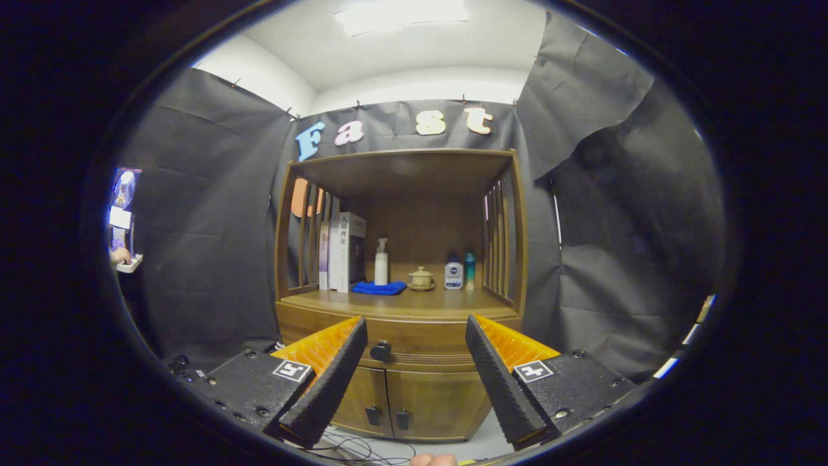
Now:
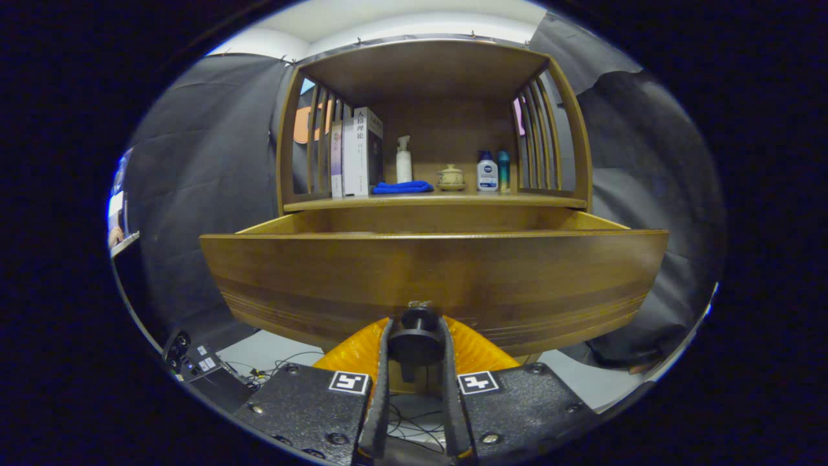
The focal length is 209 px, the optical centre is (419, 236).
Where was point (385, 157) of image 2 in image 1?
[366, 256]
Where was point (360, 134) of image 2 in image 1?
[343, 240]
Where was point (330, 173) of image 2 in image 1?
[318, 269]
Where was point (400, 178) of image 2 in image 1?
[377, 277]
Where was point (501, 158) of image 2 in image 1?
[467, 259]
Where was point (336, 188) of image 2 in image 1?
[323, 283]
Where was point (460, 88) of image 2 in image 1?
[434, 190]
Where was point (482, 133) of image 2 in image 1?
[454, 229]
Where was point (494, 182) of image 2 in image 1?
[459, 282]
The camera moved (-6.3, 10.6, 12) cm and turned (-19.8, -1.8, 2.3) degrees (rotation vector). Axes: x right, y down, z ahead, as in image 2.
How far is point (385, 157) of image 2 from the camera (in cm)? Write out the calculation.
In image 1: (366, 256)
Lens distortion: too large to triangulate
Depth by eye ≈ 60.5 cm
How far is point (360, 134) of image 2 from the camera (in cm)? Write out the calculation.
In image 1: (343, 240)
Lens distortion: too large to triangulate
Depth by eye ≈ 43.5 cm
